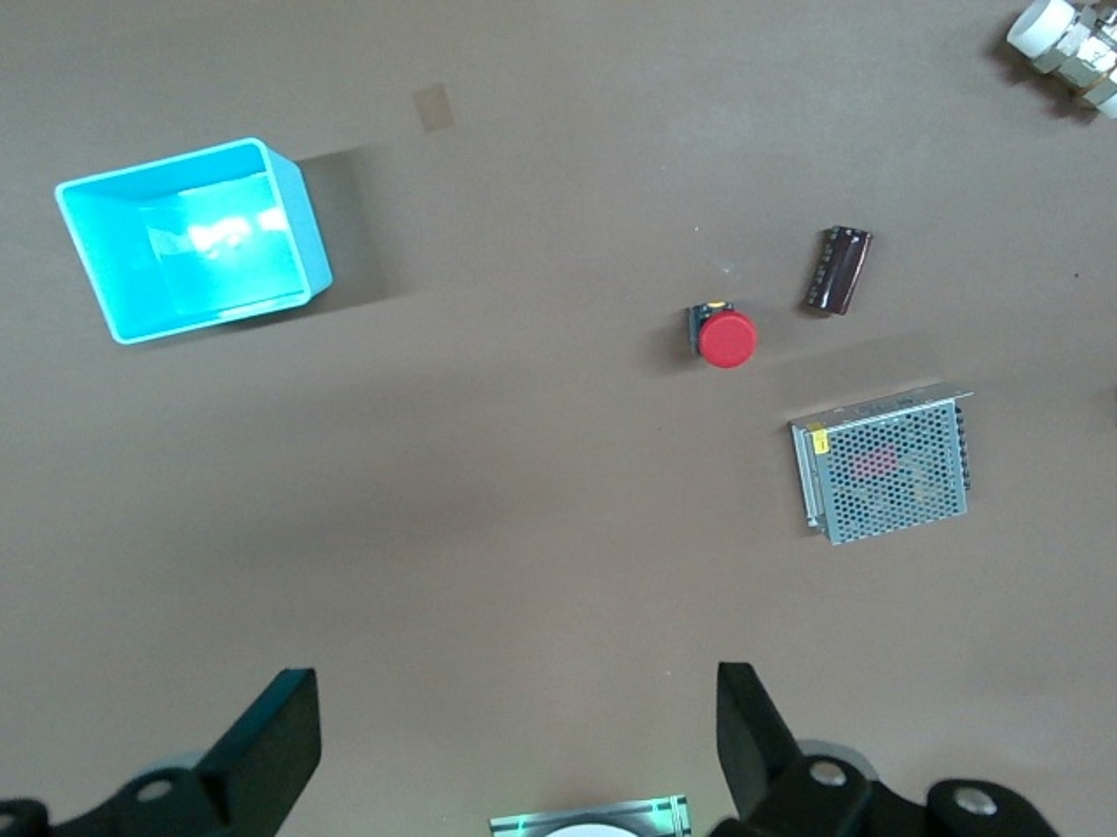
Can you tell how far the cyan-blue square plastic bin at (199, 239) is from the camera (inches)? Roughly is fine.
Approximately 20 inches.
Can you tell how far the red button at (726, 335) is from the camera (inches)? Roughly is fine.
Approximately 18 inches.
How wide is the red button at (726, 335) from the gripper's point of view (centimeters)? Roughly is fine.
I'd put it at 4 centimeters.
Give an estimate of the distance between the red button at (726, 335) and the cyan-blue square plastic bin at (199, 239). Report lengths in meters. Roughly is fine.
I get 0.40 meters.
